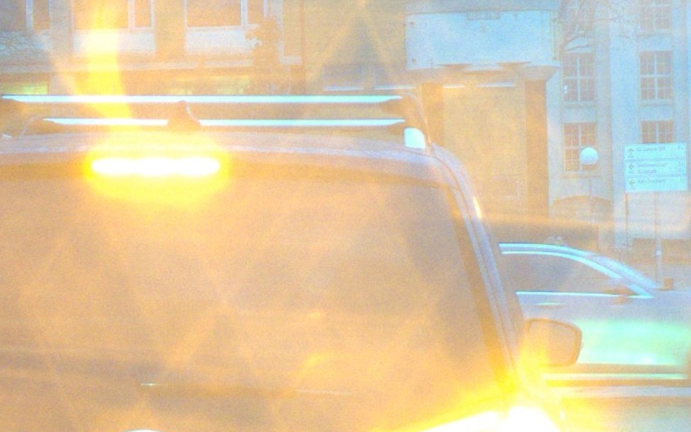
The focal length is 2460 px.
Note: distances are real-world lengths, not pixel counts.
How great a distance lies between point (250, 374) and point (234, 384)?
89 mm

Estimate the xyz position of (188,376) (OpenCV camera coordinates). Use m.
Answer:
(-0.30, 0.31, 4.75)

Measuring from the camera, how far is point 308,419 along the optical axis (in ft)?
15.4

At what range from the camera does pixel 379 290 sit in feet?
15.5

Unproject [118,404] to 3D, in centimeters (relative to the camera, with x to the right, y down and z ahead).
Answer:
(-44, 36, 476)

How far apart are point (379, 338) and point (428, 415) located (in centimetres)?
18

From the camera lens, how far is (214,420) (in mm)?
4738

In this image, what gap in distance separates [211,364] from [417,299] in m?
0.42

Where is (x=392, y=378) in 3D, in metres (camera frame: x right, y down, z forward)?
(0.09, 0.31, 4.75)

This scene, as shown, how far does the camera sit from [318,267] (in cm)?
475

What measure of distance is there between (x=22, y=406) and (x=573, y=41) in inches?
2066

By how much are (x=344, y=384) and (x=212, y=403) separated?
0.26 meters

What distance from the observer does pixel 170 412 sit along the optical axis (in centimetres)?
475

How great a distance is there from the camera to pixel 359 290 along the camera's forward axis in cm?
480

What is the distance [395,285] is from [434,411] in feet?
1.03

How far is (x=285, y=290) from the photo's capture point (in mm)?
4774

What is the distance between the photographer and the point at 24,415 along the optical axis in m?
4.71

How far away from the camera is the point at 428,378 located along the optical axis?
4.72 m
